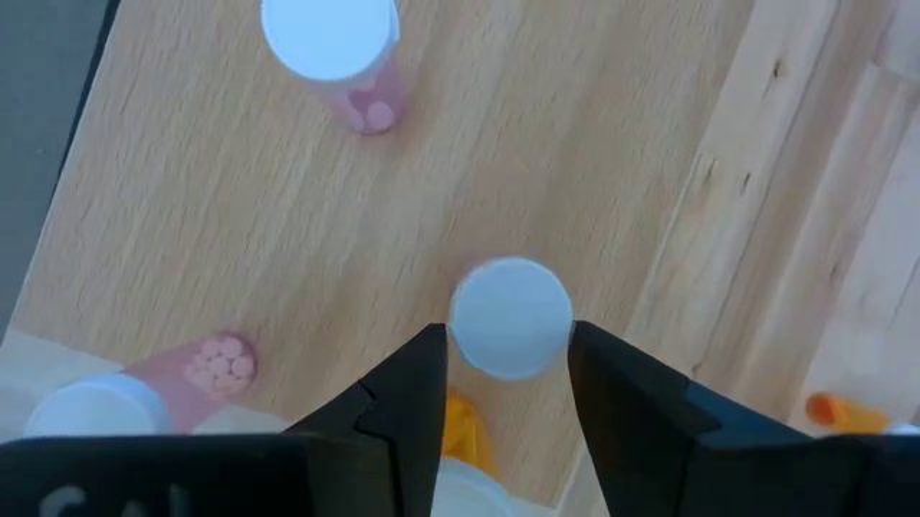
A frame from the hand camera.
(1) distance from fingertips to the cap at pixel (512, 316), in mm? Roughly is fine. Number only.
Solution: 12
